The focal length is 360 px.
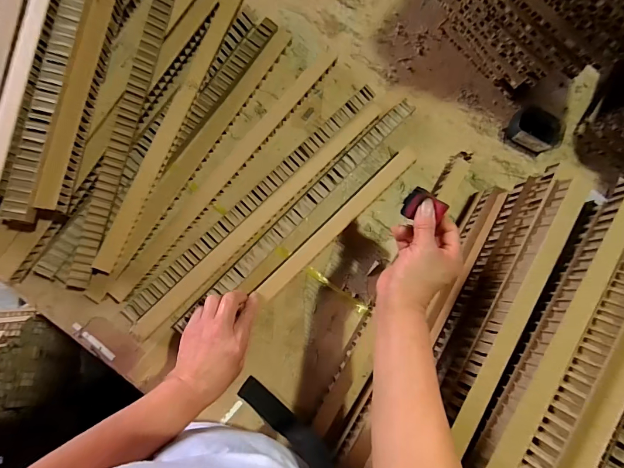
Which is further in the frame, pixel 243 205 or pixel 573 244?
pixel 243 205

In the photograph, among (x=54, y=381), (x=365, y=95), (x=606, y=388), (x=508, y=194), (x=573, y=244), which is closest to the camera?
(x=606, y=388)

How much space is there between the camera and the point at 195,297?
0.522 metres

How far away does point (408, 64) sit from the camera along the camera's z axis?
1.990 feet

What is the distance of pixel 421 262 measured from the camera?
0.377m

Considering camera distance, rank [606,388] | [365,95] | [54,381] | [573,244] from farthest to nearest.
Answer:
[54,381] > [365,95] > [573,244] > [606,388]

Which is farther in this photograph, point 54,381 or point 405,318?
point 54,381

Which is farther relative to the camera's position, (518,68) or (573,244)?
(518,68)

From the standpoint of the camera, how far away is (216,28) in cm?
53.2

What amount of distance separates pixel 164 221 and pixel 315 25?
410 mm

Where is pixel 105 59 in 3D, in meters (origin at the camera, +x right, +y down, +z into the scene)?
(-0.282, -0.238, 0.485)

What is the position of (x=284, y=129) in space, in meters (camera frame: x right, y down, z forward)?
(-0.044, -0.168, 0.571)

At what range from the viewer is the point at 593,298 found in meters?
0.368

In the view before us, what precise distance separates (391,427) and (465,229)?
326 mm

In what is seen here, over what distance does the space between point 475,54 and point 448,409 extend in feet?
1.806

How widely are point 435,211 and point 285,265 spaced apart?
0.232 meters

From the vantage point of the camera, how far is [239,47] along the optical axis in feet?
1.843

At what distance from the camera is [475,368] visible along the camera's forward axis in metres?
0.385

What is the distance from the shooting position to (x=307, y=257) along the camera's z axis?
532mm

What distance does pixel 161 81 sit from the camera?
0.528m

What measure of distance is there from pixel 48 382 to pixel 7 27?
31.75 inches

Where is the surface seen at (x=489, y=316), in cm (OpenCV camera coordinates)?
(20.5, 9.6, 41.0)

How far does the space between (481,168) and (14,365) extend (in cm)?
104.1
